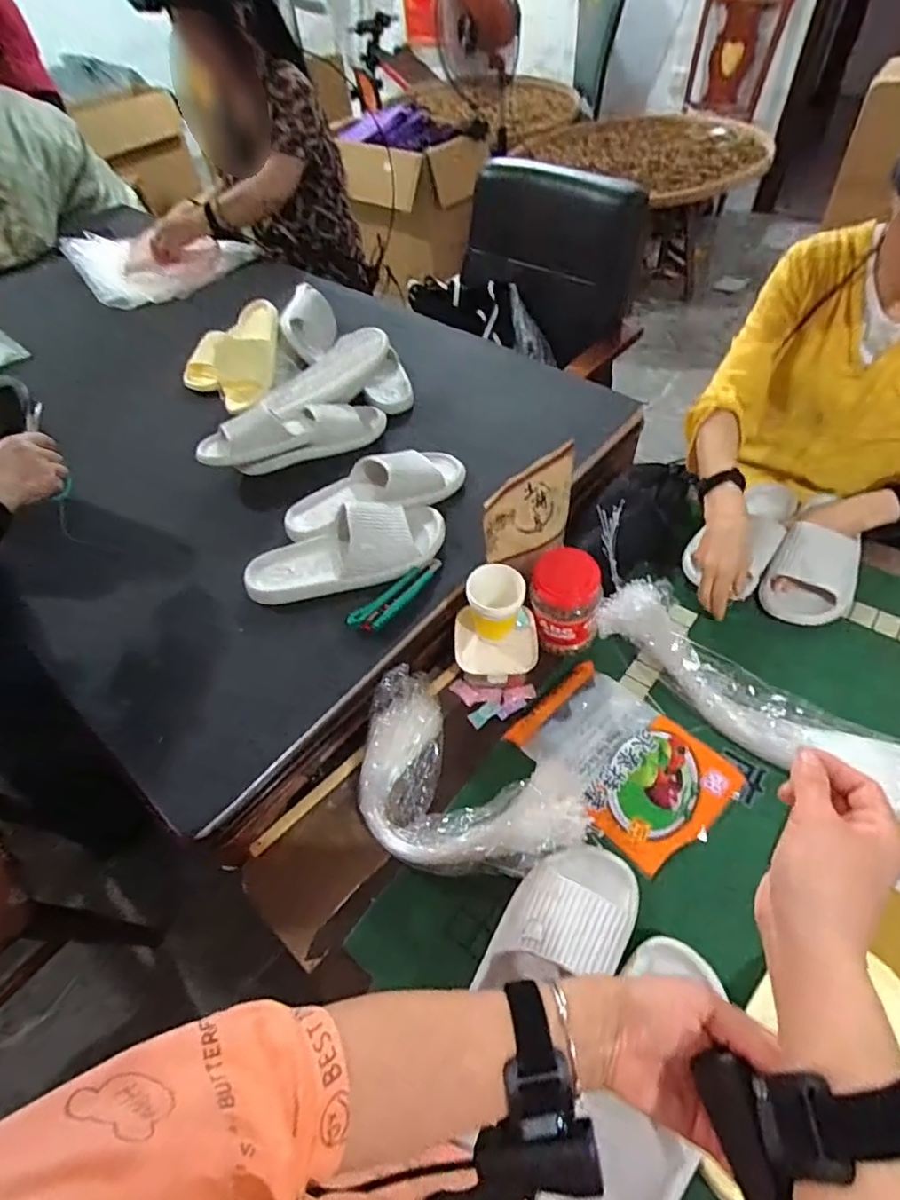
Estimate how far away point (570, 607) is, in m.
0.725
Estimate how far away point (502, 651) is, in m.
0.761
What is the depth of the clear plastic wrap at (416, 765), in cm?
67.9
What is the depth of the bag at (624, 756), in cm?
70.5
